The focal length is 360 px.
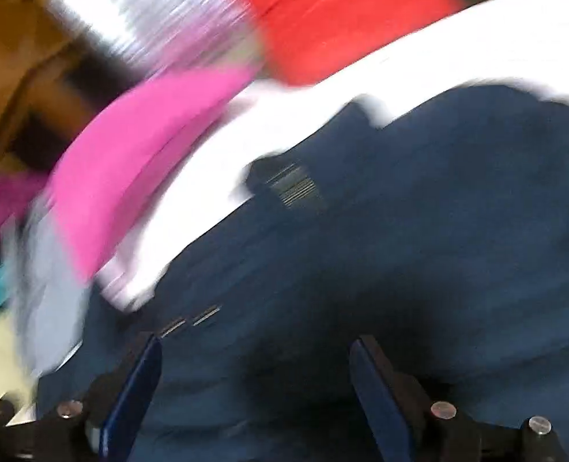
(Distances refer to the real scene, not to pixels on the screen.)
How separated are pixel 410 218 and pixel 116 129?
0.50 m

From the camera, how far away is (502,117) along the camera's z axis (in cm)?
23.2

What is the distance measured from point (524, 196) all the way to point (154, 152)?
0.49 m

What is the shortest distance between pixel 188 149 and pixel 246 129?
10.7 centimetres

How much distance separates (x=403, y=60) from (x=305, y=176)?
0.30 m

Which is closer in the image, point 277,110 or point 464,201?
point 464,201

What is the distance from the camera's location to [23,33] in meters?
0.70

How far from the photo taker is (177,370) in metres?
0.30

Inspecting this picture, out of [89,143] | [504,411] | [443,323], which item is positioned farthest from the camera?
[89,143]

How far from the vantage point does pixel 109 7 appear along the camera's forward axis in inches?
29.87

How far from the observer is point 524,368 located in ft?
0.49

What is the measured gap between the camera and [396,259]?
0.712ft

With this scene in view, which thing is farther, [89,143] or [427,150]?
[89,143]

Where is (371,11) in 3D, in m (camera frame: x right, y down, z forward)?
(0.183, -0.437, 0.598)

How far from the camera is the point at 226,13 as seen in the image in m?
0.81

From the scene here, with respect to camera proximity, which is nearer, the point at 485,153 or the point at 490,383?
the point at 490,383

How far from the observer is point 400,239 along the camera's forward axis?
22.1cm

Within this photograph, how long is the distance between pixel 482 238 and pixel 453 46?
0.39m

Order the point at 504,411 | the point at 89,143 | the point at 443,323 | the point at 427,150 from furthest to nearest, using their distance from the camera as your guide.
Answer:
the point at 89,143 > the point at 427,150 > the point at 443,323 > the point at 504,411

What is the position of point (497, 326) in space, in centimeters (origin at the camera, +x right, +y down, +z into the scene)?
(12.3, 5.3, 17.1)

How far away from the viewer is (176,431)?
0.27m

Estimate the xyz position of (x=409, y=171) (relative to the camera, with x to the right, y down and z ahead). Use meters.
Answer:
(0.091, -0.044, 0.246)

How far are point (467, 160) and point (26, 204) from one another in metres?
0.93
